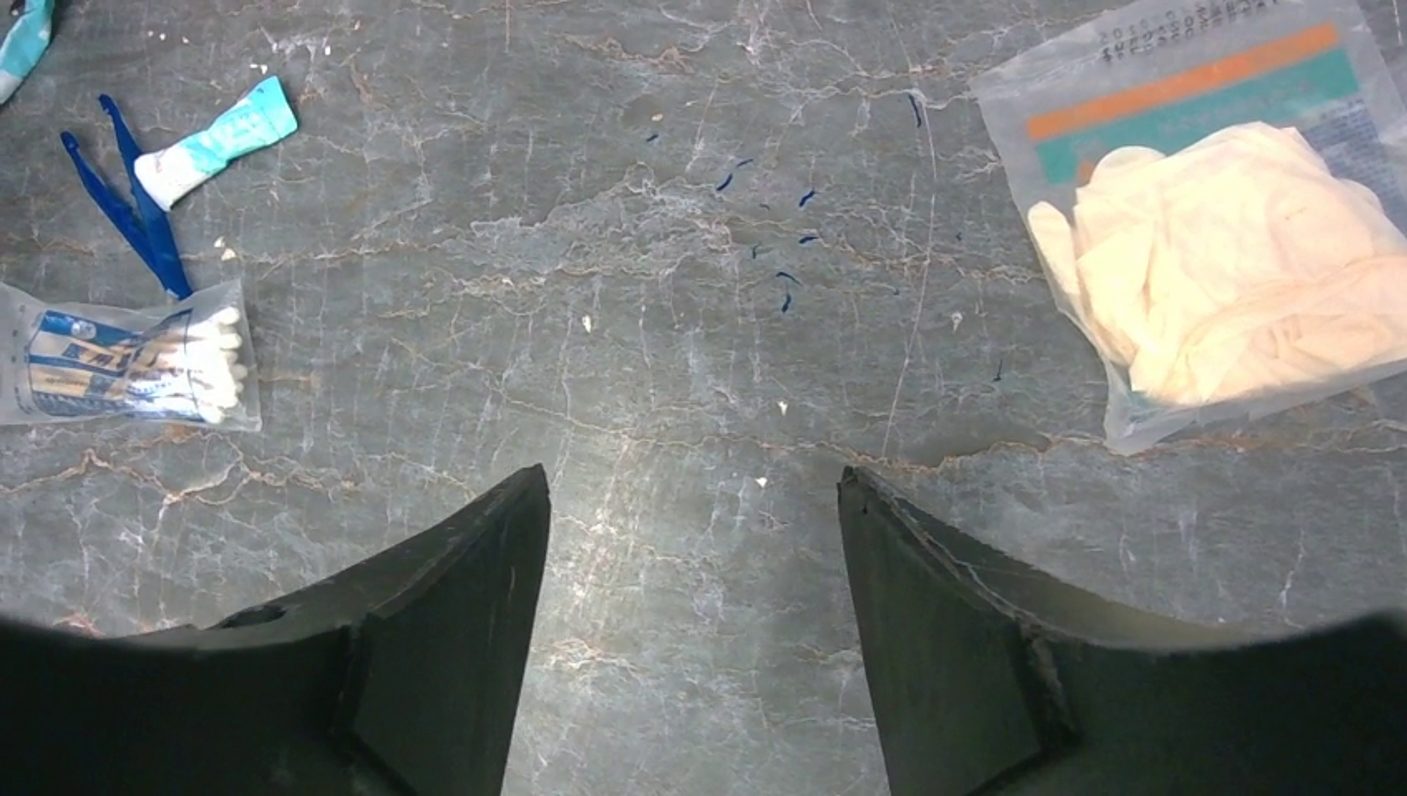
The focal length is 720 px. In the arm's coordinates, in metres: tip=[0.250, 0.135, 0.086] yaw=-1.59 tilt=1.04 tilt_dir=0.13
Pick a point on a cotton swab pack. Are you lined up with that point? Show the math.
Cotton swab pack: at (105, 360)
Where the gripper would land if lowered straight down: (757, 486)
Error right in the picture ≈ -0.248 m
Error up in the picture ≈ 0.048 m
Picture right, in the arm's axes = (cos(yaw), sin(yaw)) = (cos(-1.59), sin(-1.59)) = (-0.019, -1.000)
Picture up, in the arm's axes = (-sin(yaw), cos(yaw)) = (1.000, -0.019)
Move = error right × picture right + error up × picture up = -0.248 × (-0.019, -1.000) + 0.048 × (1.000, -0.019) = (0.053, 0.247) m
New position = tip + move = (0.250, 0.135) + (0.053, 0.247) = (0.303, 0.382) m
Length of the move = √(0.053² + 0.247²) = 0.253 m
Lined up (within 0.02 m)? 0.253 ≥ 0.02, so no
